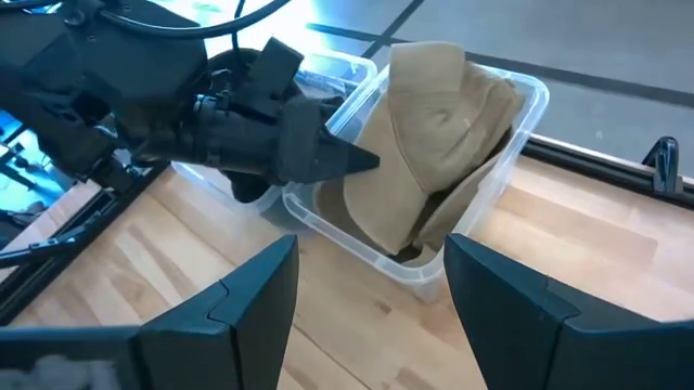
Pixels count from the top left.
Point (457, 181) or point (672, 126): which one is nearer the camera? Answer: Point (457, 181).
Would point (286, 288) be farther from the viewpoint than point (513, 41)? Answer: No.
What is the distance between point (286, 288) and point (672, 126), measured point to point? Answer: Approximately 177.3 cm.
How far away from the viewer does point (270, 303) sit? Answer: Approximately 7.7 cm.
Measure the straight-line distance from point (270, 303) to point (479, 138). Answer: Approximately 30.3 cm.
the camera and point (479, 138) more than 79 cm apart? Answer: No.
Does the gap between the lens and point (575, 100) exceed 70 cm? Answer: Yes.
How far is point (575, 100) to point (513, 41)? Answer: Approximately 49.6 cm.
